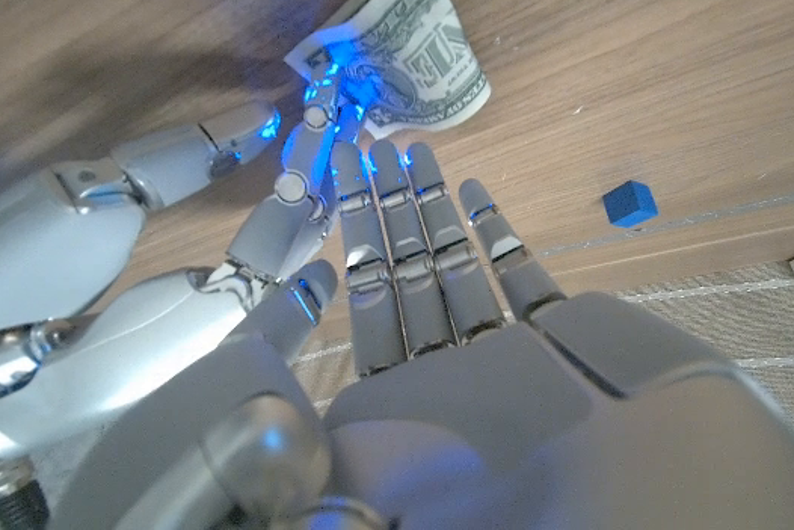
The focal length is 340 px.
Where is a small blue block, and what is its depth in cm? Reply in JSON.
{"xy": [630, 203], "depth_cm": 27.0}
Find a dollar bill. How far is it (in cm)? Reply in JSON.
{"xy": [418, 62], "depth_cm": 15.0}
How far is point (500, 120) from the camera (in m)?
0.199
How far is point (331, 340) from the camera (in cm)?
80.6
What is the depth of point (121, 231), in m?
0.117
